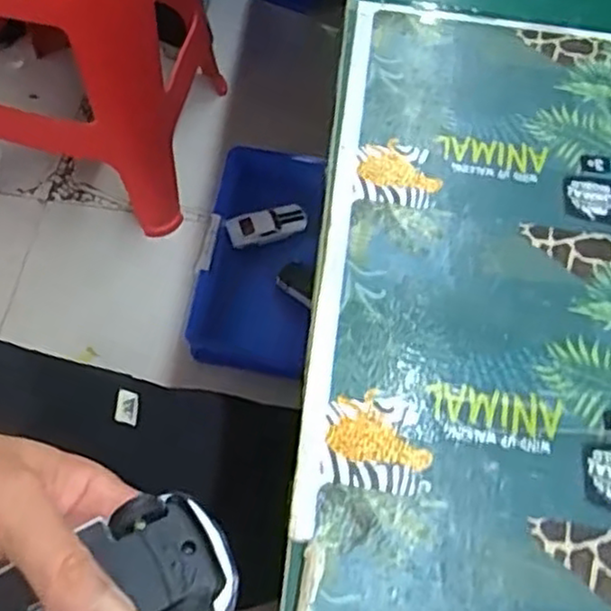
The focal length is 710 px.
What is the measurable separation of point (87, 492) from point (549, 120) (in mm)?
300

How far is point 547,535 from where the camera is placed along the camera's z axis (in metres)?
0.298

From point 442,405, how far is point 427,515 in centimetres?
4.6

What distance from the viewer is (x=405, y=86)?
15.41 inches

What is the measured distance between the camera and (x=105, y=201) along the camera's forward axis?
1211 millimetres

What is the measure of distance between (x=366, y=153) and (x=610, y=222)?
0.417 ft

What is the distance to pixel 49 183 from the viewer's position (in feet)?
3.957

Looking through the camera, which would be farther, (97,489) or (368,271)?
(368,271)

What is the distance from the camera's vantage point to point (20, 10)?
81.6cm

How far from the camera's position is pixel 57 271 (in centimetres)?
117.2

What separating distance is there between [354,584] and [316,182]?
93.7 centimetres

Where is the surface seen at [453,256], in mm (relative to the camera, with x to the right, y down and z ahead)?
(72, -25, 348)

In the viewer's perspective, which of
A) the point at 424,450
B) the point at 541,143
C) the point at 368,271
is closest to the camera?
the point at 424,450

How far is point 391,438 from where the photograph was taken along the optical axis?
1.014 feet

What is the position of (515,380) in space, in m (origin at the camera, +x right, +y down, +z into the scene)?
(0.092, 0.032, 0.324)

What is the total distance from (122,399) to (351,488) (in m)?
0.236

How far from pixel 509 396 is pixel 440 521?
2.47 inches

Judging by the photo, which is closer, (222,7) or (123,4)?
(123,4)

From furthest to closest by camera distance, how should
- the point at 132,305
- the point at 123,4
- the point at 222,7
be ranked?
the point at 222,7 > the point at 132,305 > the point at 123,4

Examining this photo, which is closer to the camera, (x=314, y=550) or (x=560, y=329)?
(x=314, y=550)

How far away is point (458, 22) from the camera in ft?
1.369

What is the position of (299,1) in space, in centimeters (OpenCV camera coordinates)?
(-1.3, -71.2, 158.3)

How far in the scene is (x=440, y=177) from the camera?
0.369 metres
